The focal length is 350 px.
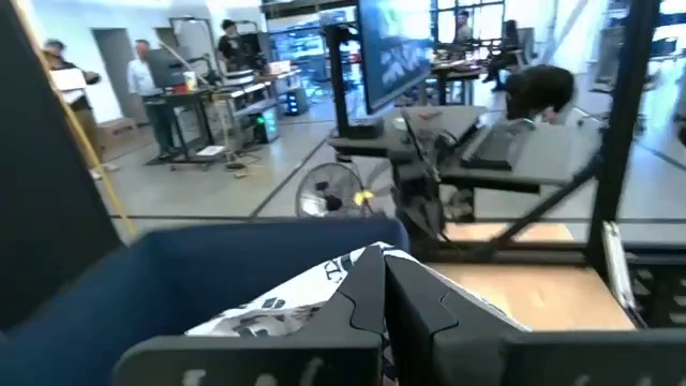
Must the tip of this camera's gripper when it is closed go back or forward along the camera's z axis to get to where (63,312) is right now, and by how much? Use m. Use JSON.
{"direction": "forward", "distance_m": 0.273}

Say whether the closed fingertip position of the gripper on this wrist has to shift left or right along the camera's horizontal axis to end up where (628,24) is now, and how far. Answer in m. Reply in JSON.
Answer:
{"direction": "right", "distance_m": 0.424}

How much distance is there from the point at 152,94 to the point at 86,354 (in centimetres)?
481.0

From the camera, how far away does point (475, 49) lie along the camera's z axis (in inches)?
156.67

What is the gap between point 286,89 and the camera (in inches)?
223.84

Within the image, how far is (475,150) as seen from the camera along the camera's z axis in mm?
1130

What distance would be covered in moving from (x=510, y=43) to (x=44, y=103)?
4149 mm

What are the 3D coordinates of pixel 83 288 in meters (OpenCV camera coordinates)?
(-0.309, 0.107, 0.403)

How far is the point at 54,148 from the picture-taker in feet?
5.323

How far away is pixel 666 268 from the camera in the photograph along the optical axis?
65.3 centimetres

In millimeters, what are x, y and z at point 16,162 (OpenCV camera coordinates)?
(-1436, -153, 1498)

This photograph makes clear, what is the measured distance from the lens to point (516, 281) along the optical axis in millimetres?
691

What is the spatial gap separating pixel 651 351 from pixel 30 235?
6.975 feet

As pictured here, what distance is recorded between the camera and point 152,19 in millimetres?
5160

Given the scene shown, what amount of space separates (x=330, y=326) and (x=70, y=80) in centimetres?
506.5

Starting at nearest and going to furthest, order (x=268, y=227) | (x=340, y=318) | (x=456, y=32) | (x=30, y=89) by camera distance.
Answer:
(x=340, y=318), (x=268, y=227), (x=30, y=89), (x=456, y=32)

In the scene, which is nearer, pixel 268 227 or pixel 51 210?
pixel 268 227

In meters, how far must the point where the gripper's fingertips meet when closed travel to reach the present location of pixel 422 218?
0.480

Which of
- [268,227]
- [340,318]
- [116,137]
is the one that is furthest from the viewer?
[116,137]

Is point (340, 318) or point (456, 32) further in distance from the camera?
point (456, 32)

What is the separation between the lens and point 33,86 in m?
1.517

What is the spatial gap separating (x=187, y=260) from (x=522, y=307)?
0.579 metres

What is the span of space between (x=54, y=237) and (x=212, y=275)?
1657 mm

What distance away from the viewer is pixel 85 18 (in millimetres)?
4862

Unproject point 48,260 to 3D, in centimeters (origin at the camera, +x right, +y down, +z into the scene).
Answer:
(-141.4, 29.8, 163.4)

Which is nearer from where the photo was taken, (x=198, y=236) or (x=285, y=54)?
(x=198, y=236)

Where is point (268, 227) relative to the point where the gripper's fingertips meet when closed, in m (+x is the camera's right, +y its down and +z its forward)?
(-0.117, 0.023, 0.371)
